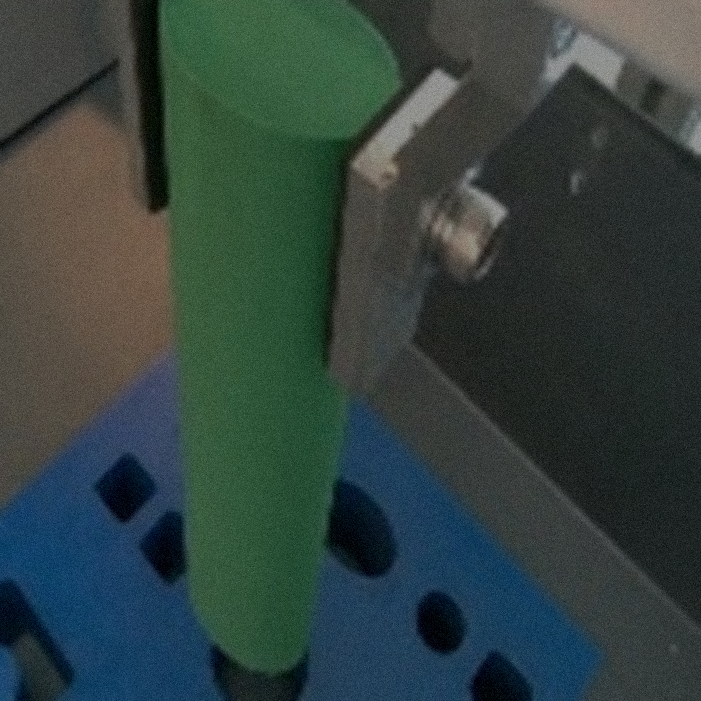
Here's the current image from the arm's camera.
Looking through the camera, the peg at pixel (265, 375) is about 14.4 cm away.
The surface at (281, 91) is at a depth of 12.0 cm.
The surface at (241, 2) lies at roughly 12.9 cm from the camera.
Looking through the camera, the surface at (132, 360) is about 45.1 cm away.
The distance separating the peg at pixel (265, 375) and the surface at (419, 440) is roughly 32.2 cm.
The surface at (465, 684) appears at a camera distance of 34.4 cm.
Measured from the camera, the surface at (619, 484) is 43.8 cm away.
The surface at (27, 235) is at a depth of 48.2 cm.
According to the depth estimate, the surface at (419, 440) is 46.0 cm from the camera.
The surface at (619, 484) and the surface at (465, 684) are 14.3 cm apart.
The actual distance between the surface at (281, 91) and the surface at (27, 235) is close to 41.4 cm.
